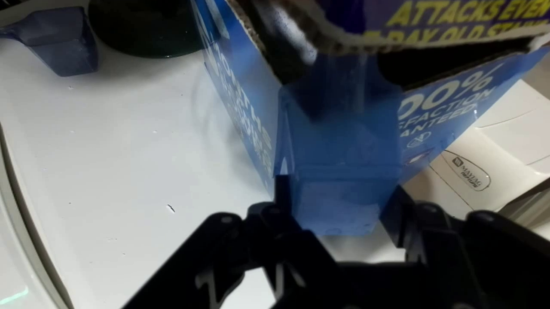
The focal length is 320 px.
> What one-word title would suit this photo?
Scooping
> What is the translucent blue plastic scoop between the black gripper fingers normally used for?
It is normally used for scooping and measuring out a product such as powder.
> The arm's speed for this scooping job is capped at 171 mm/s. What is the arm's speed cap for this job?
171 mm/s
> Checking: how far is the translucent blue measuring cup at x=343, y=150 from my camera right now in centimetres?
around 14.1cm
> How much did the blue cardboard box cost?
Can't tell from the photo.
